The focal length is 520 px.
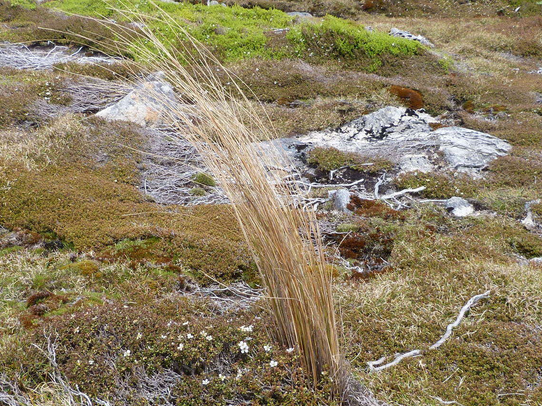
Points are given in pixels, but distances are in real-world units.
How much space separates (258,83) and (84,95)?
152 inches

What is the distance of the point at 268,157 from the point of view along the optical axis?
3.48 metres

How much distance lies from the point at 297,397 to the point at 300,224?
3.91ft

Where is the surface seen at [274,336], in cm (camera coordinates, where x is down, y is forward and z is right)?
(104, 400, 3)

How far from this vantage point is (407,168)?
8858 millimetres

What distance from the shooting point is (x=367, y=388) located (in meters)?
3.90

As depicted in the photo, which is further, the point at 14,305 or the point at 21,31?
the point at 21,31

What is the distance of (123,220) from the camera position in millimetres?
6470

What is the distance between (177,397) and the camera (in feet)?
12.1

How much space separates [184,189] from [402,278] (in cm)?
373

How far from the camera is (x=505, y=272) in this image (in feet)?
18.4

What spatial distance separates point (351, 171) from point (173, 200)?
3.12m

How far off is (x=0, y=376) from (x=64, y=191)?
3500 mm

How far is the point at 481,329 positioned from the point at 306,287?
2.30 meters

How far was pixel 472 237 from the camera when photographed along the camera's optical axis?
667cm

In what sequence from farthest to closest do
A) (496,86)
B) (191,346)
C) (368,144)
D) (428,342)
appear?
(496,86)
(368,144)
(428,342)
(191,346)

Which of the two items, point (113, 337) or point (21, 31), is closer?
point (113, 337)

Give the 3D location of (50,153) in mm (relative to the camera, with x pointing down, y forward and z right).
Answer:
(-760, 8002, -3409)

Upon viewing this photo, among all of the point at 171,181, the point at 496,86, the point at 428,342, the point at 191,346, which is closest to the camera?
the point at 191,346

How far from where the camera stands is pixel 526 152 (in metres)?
9.58

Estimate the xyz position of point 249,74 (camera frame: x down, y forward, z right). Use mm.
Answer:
(-3019, 12401, -529)

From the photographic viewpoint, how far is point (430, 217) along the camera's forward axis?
23.9 feet

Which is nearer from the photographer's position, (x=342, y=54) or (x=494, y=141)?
(x=494, y=141)
